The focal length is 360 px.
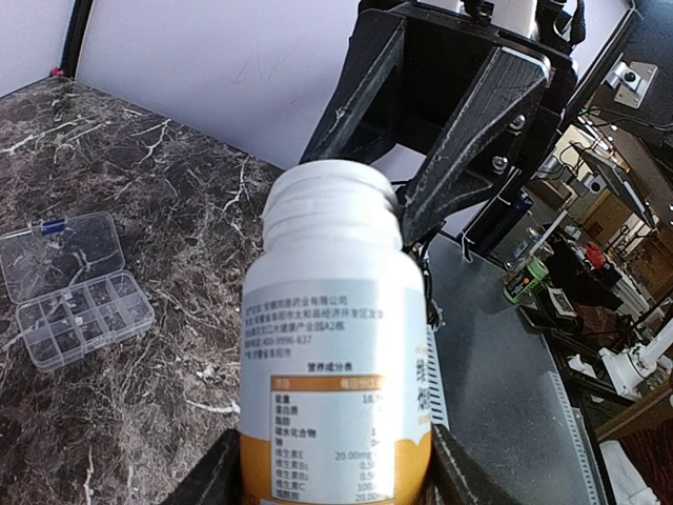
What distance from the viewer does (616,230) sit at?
11.332 ft

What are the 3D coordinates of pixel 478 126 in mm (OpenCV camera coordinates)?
(47, -39, 100)

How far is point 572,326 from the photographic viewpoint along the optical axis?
2.621 meters

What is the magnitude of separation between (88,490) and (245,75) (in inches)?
27.09

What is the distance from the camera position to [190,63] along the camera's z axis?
0.621 m

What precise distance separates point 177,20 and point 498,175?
713 millimetres

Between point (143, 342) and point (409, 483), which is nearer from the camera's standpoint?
point (409, 483)

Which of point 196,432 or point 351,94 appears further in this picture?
point 196,432

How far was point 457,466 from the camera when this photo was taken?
6.7 centimetres

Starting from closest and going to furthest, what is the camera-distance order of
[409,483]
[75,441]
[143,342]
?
[409,483] → [75,441] → [143,342]

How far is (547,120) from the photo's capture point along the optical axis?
0.435 ft

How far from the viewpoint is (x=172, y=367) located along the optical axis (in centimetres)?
30.0

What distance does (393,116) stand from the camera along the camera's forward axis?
15.5 cm

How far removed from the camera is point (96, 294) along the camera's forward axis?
305mm

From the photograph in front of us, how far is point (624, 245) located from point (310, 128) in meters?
4.605

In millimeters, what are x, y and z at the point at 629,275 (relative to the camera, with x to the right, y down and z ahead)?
(3606, 253, 3265)

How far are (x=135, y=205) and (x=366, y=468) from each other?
0.452m

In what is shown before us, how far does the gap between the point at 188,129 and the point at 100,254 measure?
0.362 metres

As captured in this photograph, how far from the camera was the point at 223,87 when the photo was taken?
64.8 centimetres

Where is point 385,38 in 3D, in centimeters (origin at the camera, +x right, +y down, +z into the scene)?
(2.1, -8.0, 11.7)

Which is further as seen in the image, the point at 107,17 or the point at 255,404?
the point at 107,17

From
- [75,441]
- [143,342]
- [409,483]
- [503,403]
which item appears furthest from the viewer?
[503,403]

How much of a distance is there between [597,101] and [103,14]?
1102mm
